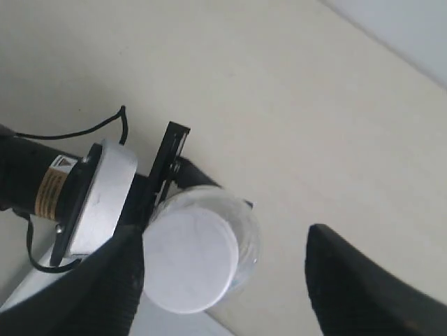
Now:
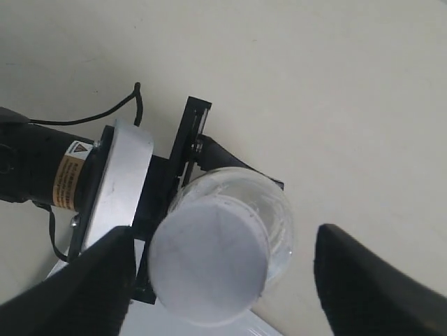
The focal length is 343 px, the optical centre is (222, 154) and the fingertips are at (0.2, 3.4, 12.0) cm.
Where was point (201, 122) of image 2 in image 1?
[180, 145]
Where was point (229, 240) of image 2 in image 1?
[206, 243]
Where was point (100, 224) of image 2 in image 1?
[84, 232]
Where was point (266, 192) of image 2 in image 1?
[237, 209]
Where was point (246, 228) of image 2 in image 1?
[220, 235]
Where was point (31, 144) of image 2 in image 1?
[17, 156]
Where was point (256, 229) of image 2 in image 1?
[229, 237]
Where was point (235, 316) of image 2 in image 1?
[207, 304]
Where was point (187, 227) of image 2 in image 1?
[171, 230]
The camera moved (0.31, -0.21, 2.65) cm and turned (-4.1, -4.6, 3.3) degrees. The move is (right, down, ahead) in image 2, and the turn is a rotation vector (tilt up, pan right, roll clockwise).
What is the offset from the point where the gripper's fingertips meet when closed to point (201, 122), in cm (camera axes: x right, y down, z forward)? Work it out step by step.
Match in image 1: (180, 145)
Lens distortion: small
Without the rotation = (180, 145) rotated by (4.1, 4.6, -3.3) degrees = (206, 122)
Shift in x = 206 - 201 = 5 px, too small to triangulate
Estimated depth ≈ 26.5 cm
Right of the camera = (x - centre x) × depth / focal length = (201 - 222) × 26.5 / 343 = -1.6 cm
Down from the camera = (y - centre y) × depth / focal length = (122 - 154) × 26.5 / 343 = -2.5 cm
Offset = (right, down, depth) - fingertips = (-1.6, -2.5, 26.5) - (0.2, 3.4, 12.0) = (-1.8, -5.9, 14.5) cm
Would the fingertips close on that exact spot? no
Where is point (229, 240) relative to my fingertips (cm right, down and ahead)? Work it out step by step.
Match in image 1: (206, 243)
Lens distortion: small
Without the rotation = (206, 243) rotated by (4.1, 4.6, -3.3) degrees = (238, 217)
Shift in y = 217 - 240 = -23 px
Pixels from centre = 217 - 154 = 63 px
Depth = (focal length × move down - pixels from centre × move ahead) / shift = (343 × (-0.21) - 63 × 2.65) / (-23) = (-72.03 - 166.95) / (-23) = -238.98 / (-23) = 10.4 cm
Right of the camera = (x - centre x) × depth / focal length = (229 - 222) × 10.4 / 343 = 0.2 cm
Down from the camera = (y - centre y) × depth / focal length = (240 - 154) × 10.4 / 343 = 2.6 cm
Offset = (right, down, depth) - fingertips = (0.2, 2.6, 10.4) - (0.2, 3.4, 12.0) = (0.0, -0.8, -1.6) cm
Would the fingertips close on that exact spot? maybe
